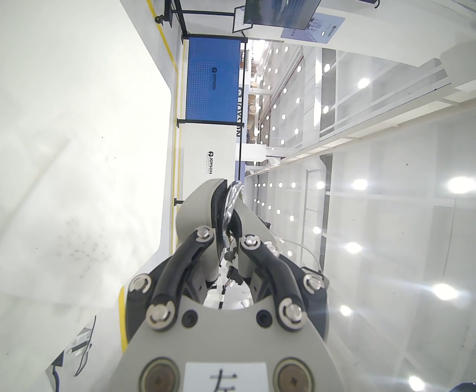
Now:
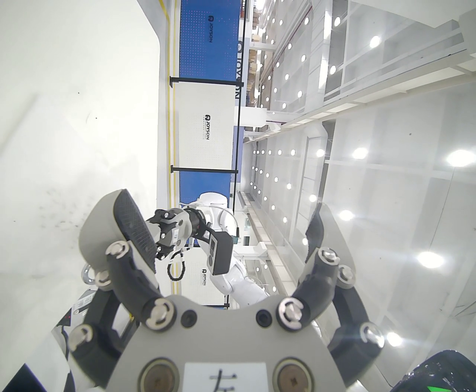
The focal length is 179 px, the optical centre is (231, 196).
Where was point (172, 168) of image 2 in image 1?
[176, 201]
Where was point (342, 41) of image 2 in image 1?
[333, 84]
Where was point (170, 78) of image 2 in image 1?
[177, 120]
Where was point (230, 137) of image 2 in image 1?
[232, 171]
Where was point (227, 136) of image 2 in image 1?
[229, 171]
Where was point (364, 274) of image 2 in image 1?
[378, 311]
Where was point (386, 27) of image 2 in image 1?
[373, 69]
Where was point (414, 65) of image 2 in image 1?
[403, 101]
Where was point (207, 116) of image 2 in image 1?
[210, 153]
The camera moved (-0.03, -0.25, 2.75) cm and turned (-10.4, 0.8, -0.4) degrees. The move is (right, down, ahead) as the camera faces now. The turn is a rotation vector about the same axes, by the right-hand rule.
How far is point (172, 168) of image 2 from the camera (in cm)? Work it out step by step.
Same point in image 1: (176, 201)
Lens distortion: small
Without the rotation = (176, 201) rotated by (10.4, -0.8, 0.4) degrees = (173, 168)
Disparity in x = 173 - 172 = 1 px, too small to triangulate
Depth by eye ≈ 314.2 cm
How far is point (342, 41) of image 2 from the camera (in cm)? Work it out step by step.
Same point in image 1: (333, 84)
Lens distortion: too large to triangulate
Depth by eye ≈ 735.0 cm
